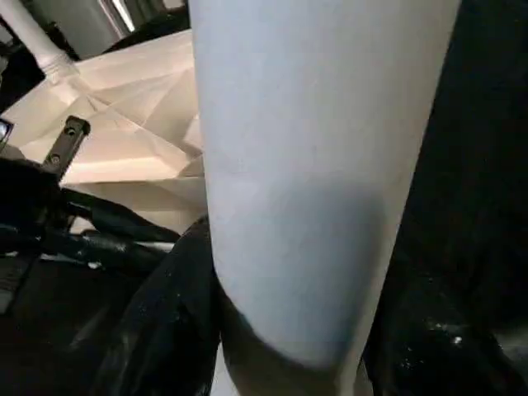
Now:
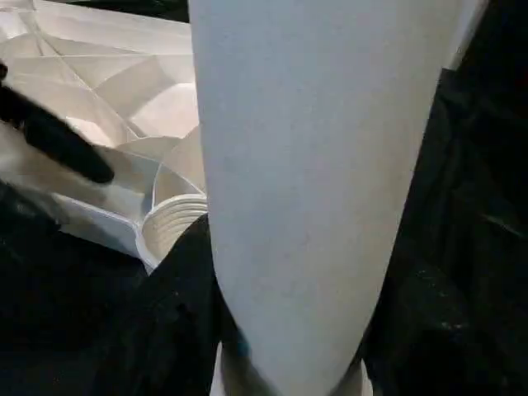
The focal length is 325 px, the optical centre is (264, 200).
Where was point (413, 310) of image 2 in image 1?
on the gripper
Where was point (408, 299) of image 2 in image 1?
on the gripper
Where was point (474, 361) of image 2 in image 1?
on the gripper
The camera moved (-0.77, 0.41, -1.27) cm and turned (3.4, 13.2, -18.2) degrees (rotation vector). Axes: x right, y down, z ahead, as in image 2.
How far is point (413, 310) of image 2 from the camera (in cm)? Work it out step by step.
Match in image 1: it moves with the camera, so can't triangulate
Depth by eye ≈ 6.3 cm
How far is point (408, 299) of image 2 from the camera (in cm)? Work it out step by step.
Match in image 1: it moves with the camera, so can't triangulate
Depth by eye ≈ 6.5 cm
